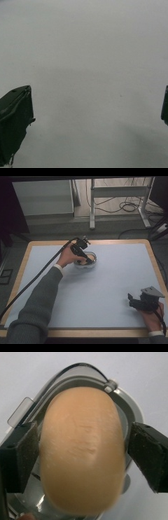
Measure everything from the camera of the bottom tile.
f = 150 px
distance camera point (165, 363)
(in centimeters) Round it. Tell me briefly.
19 cm from the camera.
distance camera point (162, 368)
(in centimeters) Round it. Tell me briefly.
19 cm from the camera.
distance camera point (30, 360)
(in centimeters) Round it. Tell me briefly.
17 cm from the camera.
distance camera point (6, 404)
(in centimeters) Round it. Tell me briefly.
16 cm from the camera.
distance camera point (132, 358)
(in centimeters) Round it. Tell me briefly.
18 cm from the camera.
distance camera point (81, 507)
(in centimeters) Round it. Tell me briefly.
8 cm from the camera.
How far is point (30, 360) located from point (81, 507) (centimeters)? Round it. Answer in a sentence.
That's roughly 16 cm.
